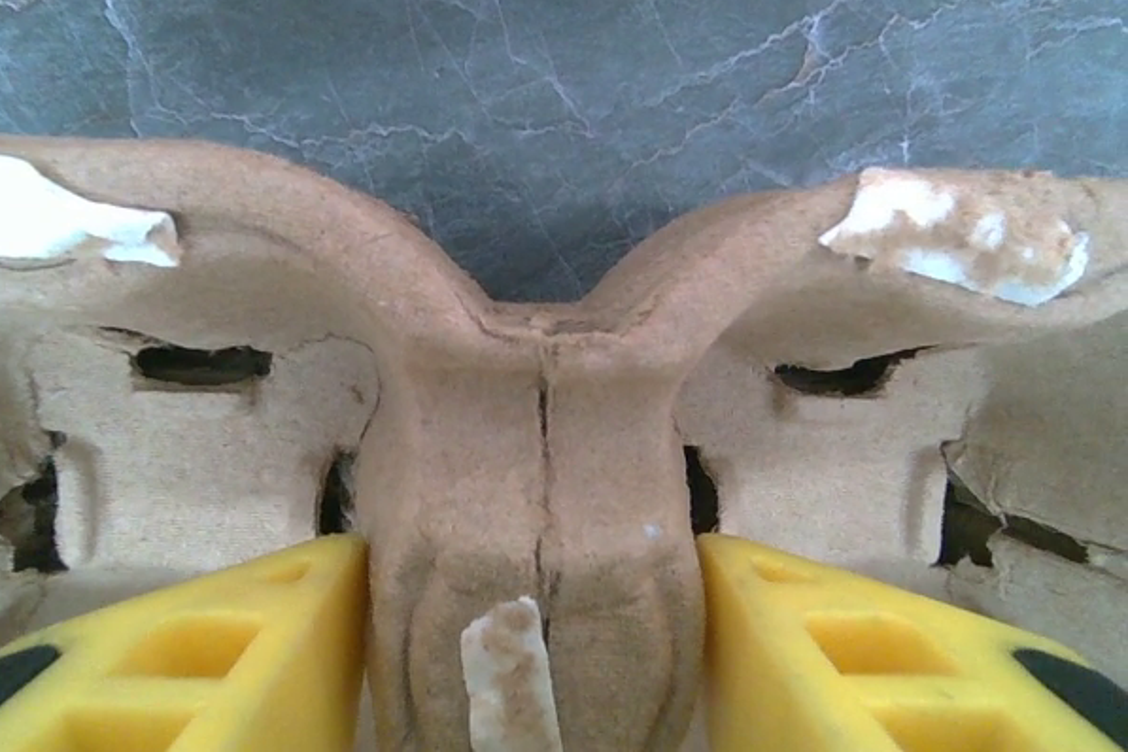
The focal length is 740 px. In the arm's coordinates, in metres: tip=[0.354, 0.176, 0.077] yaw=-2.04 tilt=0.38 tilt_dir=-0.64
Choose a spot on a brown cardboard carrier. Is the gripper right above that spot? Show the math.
Brown cardboard carrier: at (516, 435)
Where the gripper would land: (534, 570)
Gap right in the image ≈ -0.003 m
Gap up in the image ≈ 0.022 m
Image right, in the arm's axes = (cos(yaw), sin(yaw)) = (cos(-2.04), sin(-2.04)) = (-0.452, -0.892)
Image up, in the arm's axes = (-sin(yaw), cos(yaw)) = (0.892, -0.452)
Move = gap right × image right + gap up × image up = -0.003 × (-0.452, -0.892) + 0.022 × (0.892, -0.452) = (0.021, -0.007) m
Goal = tip + move = (0.354, 0.176) + (0.021, -0.007) = (0.375, 0.169) m
Length of the move = √(0.021² + (-0.007)²) = 0.022 m
Lined up (within 0.02 m)? 0.022 ≥ 0.02, so no
